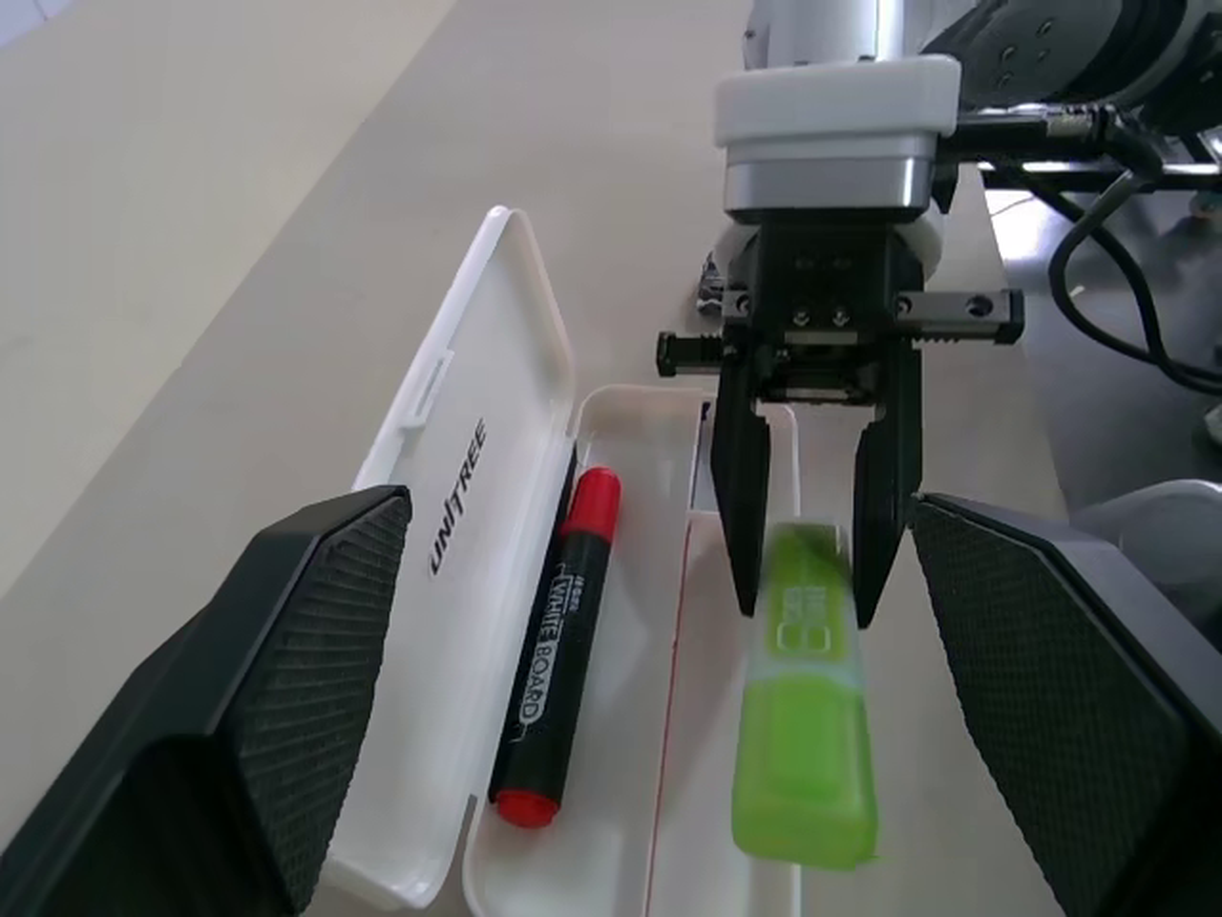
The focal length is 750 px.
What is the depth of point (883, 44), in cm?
18.4
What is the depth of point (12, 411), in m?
0.312
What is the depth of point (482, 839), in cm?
19.4
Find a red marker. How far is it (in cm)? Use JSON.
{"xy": [552, 669], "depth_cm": 20.9}
